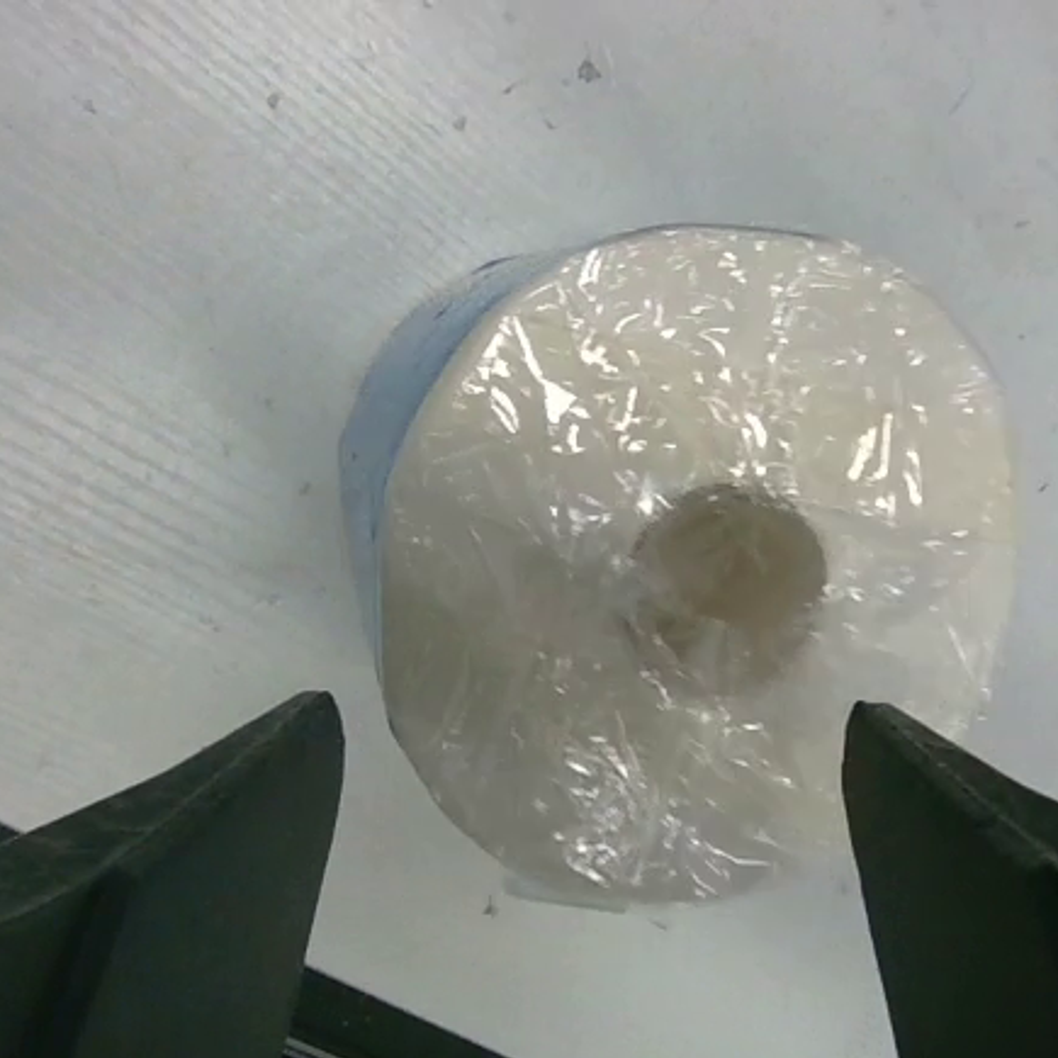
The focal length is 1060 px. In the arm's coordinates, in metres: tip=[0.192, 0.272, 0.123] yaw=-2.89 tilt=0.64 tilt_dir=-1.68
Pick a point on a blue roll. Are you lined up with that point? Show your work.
Blue roll: pixel (691, 575)
Where the gripper would land if it went straight down: (569, 679)
Error right in the image ≈ 0.020 m
Error up in the image ≈ 0.016 m
Image right, in the arm's axes = (cos(yaw), sin(yaw)) = (cos(-2.89), sin(-2.89)) = (-0.969, -0.249)
Image up, in the arm's axes = (-sin(yaw), cos(yaw)) = (0.249, -0.969)
Move = error right · image right + error up · image up = 0.020 · (-0.969, -0.249) + 0.016 · (0.249, -0.969) = (-0.015, -0.020) m
Target = tip + move = (0.192, 0.272) + (-0.015, -0.020) = (0.177, 0.252) m
Distance to move = √((-0.015)² + (-0.020)²) = 0.025 m
Lined up (within 0.02 m)? 0.025 ≥ 0.02, so no
